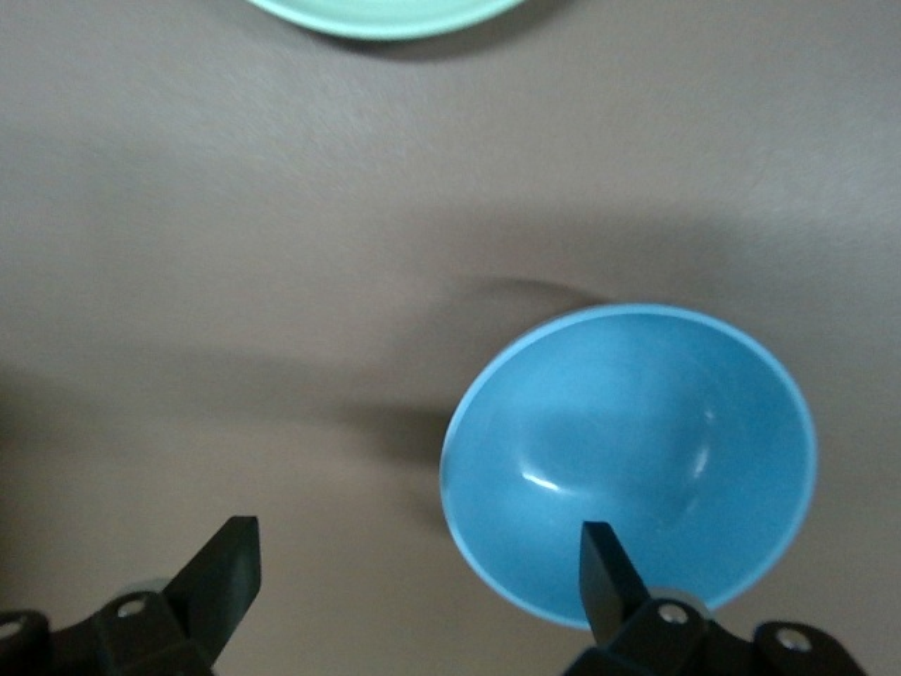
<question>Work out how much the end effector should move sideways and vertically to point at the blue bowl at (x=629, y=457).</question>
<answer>Right: 3.6 inches, then up: 0.1 inches</answer>
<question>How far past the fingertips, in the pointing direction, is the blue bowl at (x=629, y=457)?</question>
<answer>3.5 inches</answer>
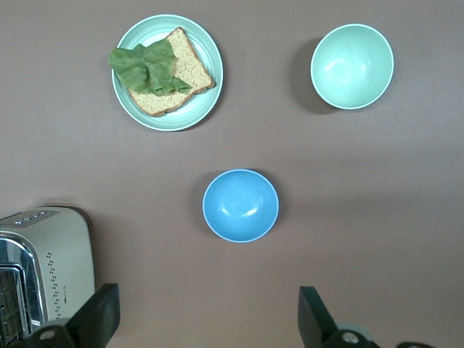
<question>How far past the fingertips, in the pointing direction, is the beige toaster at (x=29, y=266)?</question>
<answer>10.9 inches</answer>
